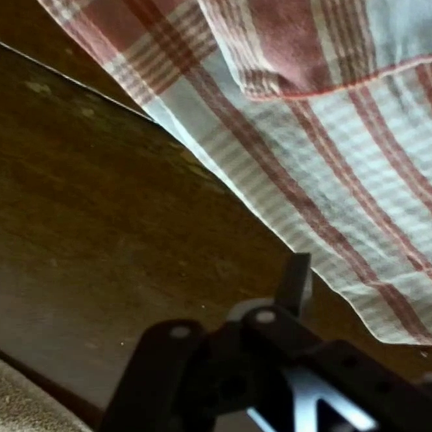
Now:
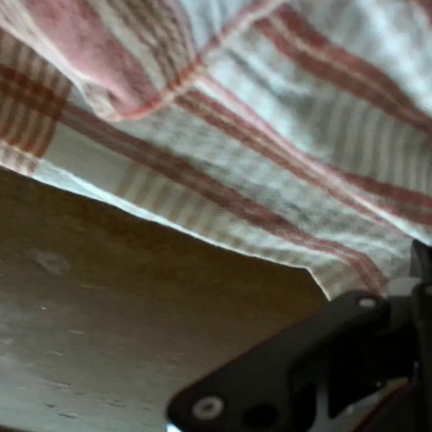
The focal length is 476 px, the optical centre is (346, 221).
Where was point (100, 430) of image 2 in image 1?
hidden
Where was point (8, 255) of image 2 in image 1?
[196, 259]
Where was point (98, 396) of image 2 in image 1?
hidden
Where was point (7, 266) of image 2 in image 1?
[190, 268]
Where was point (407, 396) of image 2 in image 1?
on the gripper
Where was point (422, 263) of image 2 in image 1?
moved
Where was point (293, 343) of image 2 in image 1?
on the gripper
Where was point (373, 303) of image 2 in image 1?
on the gripper
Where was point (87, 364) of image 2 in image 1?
hidden
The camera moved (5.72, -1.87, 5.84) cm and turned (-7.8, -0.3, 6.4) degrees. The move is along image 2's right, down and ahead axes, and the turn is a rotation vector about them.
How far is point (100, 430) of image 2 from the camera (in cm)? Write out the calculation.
Same point in image 1: hidden, so can't triangulate
Estimated depth: about 27.6 cm
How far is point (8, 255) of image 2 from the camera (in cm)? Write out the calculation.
Same point in image 1: (196, 259)
Lens distortion: small
Corrected for the turn = (196, 259) rotated by (7.8, 0.3, -6.4) degrees = (201, 210)
Shift in x = 201 - 8 = 193 px
Pixels from centre = 201 - 346 = -145 px
Depth = (focal length * move right - pixels from centre * move ahead) / shift = (476 * 5.72 - (-145) * 5.84) / 193 = (2722.72 - (-846.8)) / 193 = 3569.52 / 193 = 18.5 cm
